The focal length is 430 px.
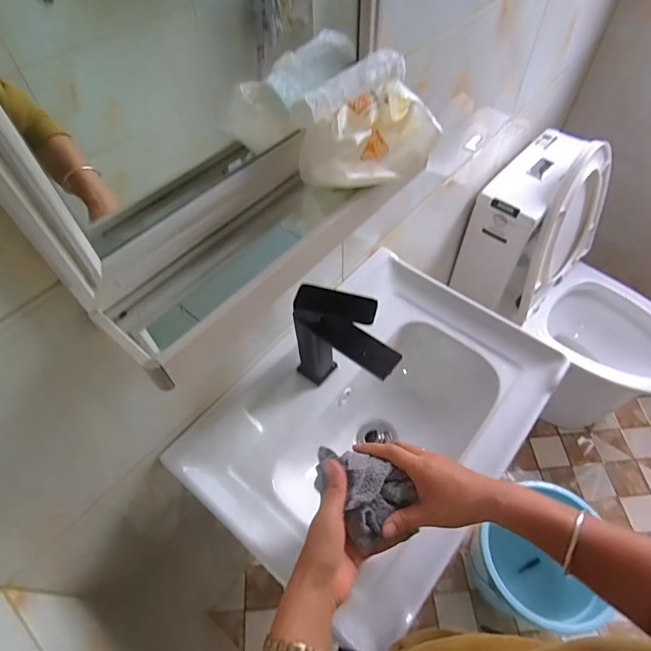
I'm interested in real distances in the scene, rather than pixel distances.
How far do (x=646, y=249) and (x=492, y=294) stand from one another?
787mm

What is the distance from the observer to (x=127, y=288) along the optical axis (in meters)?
0.377

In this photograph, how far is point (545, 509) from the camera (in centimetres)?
40.0

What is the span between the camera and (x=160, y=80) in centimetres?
144.7

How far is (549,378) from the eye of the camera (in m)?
0.643

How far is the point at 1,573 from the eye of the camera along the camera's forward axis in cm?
48.5

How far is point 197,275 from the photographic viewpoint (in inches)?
17.90

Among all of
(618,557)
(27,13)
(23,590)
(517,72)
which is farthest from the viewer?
(27,13)

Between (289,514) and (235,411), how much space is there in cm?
16.3

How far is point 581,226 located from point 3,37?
65.13 inches

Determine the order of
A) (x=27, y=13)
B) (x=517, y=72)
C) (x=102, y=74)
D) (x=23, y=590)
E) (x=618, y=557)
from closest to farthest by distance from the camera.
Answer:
(x=618, y=557), (x=23, y=590), (x=517, y=72), (x=27, y=13), (x=102, y=74)

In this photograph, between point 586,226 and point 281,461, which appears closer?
point 281,461

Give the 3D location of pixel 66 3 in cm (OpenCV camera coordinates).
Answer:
(-71.6, -88.9, 119.6)

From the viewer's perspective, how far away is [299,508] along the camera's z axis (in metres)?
0.581

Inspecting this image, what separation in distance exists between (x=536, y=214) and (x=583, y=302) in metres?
0.468

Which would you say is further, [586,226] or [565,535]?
[586,226]

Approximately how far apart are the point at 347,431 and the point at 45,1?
4.481 ft

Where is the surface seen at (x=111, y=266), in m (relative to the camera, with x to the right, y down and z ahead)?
(-0.176, -0.049, 0.357)

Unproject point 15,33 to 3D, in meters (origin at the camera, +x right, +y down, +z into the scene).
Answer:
(-0.830, -0.781, 1.159)

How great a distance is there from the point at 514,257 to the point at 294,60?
82.3 centimetres

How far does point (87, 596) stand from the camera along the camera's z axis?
58.5 centimetres

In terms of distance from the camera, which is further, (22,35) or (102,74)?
(102,74)

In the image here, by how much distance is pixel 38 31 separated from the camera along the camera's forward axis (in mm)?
1187
